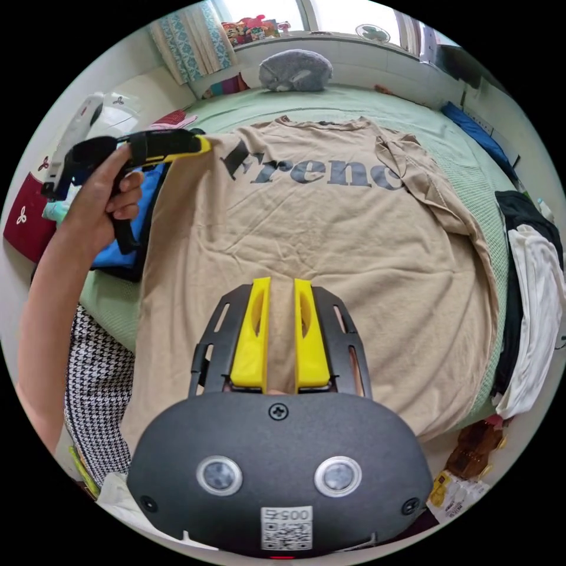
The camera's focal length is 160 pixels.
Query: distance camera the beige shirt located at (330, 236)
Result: Approximately 0.181 m
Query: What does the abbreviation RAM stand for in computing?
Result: Random access memory
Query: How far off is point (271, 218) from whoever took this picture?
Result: Approximately 0.201 m
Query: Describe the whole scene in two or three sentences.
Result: You are looking through a round fisheye view at a bed with a light green cover, where a beige T-shirt with dark lettering is laid out. A hand on the left holds a black and yellow gripper at the shirt, and your own yellow-fingered gripper is at the bottom. Other clothes lie around the edges of the bed, and there is a window with patterned curtains at the top.
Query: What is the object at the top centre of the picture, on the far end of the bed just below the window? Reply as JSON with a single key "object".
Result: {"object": "grey plush cushion"}
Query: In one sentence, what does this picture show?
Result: A beige T-shirt is spread out on a bed, with a gripper with yellow fingers in front of it and a person's hand holding another gripper at the left.
